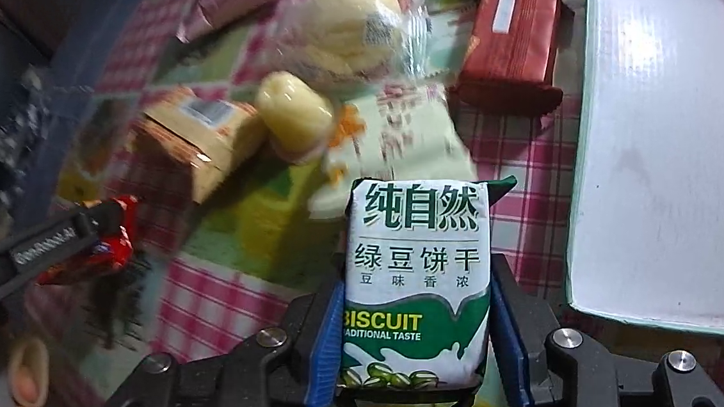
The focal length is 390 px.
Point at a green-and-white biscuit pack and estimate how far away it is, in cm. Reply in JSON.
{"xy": [415, 221], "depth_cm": 10.5}
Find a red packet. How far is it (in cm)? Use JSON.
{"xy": [110, 253], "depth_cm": 16.2}
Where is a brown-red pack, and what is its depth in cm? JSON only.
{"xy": [513, 36], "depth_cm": 17.6}
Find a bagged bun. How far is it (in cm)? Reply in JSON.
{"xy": [350, 23], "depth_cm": 19.7}
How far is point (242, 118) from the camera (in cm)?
20.7
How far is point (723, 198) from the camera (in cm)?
13.9
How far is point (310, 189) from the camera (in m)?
0.20
